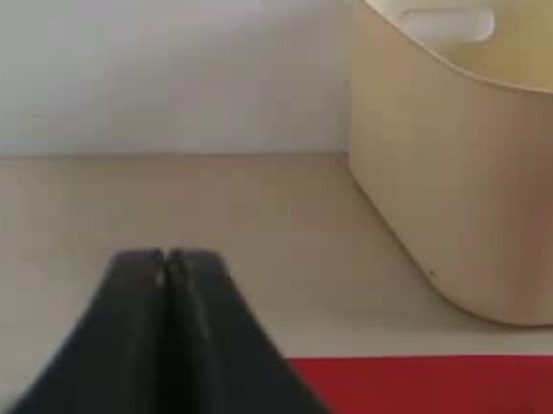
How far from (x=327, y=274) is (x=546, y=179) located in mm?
145

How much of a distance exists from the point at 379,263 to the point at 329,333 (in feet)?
0.272

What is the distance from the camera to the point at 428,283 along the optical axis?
575 millimetres

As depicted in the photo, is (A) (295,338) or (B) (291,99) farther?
(B) (291,99)

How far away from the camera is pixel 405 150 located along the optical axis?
57.9 cm

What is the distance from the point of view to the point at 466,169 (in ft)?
1.686

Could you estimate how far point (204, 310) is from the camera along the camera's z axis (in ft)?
0.328

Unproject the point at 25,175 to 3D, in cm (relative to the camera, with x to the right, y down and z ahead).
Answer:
(-17.8, -2.1, 65.7)

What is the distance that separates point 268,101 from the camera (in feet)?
2.276

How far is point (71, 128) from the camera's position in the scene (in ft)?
2.214

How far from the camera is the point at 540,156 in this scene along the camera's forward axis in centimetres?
48.2

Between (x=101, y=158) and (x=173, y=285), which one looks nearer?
(x=173, y=285)

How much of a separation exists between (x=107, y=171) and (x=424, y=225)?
0.762 ft

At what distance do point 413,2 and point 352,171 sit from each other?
0.129 meters

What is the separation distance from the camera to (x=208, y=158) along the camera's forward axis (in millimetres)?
702

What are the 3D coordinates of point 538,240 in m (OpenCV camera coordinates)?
(0.132, 0.015, 0.508)

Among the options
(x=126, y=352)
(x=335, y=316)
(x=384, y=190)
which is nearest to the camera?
(x=126, y=352)

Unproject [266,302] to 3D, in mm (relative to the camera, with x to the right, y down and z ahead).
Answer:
(-6, 53, 543)

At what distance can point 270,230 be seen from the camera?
61.5 centimetres

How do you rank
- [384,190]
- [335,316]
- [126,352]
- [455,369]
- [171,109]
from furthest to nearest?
[171,109], [384,190], [335,316], [455,369], [126,352]

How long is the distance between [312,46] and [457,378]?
283 mm

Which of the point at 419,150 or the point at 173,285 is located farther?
the point at 419,150

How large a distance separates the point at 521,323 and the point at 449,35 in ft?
0.785
